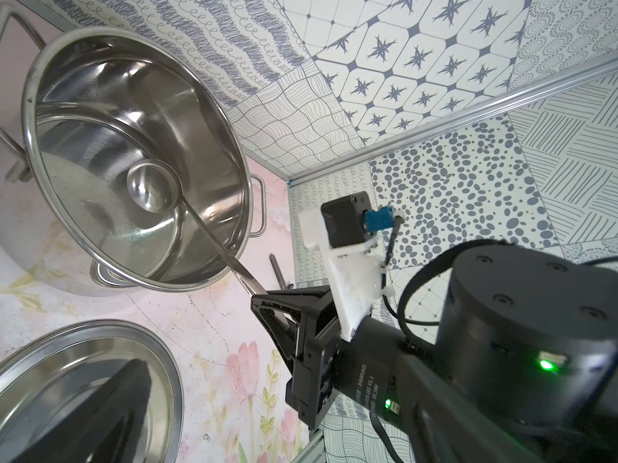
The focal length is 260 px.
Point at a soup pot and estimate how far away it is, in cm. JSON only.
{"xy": [116, 107], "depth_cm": 37.4}
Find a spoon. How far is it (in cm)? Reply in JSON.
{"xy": [155, 185], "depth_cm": 34.8}
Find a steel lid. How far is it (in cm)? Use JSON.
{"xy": [36, 386], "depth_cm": 27.4}
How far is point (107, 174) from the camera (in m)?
0.39
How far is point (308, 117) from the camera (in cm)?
65.6
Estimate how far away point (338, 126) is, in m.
0.70
